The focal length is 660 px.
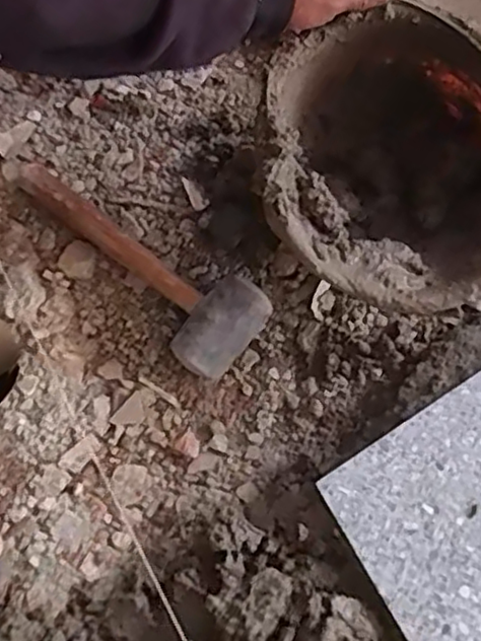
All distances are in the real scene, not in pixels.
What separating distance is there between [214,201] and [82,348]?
7.57 inches

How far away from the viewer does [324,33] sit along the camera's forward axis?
51.1 centimetres

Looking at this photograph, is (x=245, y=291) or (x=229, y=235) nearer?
(x=245, y=291)

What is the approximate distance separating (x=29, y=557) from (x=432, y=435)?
1.179 ft

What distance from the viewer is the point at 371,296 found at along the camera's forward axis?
0.51 metres

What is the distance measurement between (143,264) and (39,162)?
0.18m

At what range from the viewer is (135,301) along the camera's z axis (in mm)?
689

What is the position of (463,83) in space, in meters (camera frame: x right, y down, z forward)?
(0.197, -0.211, 0.548)

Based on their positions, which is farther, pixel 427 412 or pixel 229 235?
pixel 229 235

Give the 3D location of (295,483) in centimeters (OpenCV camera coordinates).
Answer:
(5.1, 13.9, 59.7)

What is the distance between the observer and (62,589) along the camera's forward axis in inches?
24.40

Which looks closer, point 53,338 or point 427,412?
point 427,412

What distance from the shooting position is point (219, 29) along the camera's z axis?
1.412 ft

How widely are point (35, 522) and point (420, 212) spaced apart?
437mm

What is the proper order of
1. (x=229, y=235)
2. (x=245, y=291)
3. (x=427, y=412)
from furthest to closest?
(x=229, y=235), (x=245, y=291), (x=427, y=412)

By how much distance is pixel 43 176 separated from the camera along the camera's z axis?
69.3 cm

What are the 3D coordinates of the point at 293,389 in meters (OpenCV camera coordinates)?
(0.054, 0.065, 0.655)

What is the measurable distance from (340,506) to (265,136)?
30.4cm

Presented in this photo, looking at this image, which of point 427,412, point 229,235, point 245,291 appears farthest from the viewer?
point 229,235

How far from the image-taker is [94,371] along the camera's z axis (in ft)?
2.19

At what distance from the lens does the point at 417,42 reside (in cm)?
52.0

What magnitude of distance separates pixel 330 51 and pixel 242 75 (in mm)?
207

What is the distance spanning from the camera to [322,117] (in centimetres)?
59.2
